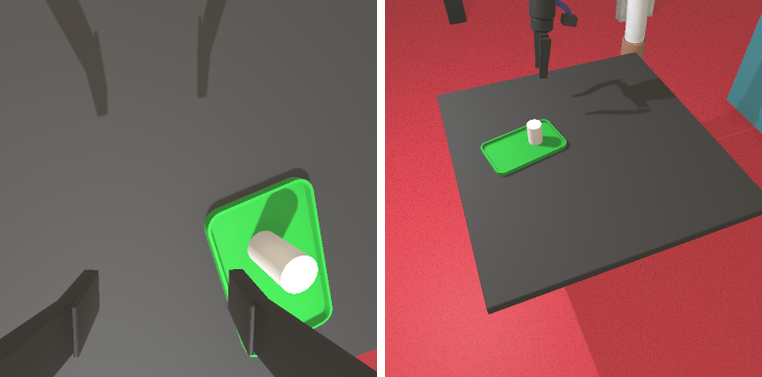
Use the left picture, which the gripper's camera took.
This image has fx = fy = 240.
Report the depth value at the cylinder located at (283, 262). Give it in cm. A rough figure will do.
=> 24 cm or so.
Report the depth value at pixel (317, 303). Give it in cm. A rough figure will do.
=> 35 cm or so.
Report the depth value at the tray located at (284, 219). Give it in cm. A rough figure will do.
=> 30 cm or so.
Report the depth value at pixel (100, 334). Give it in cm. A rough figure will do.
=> 26 cm or so.
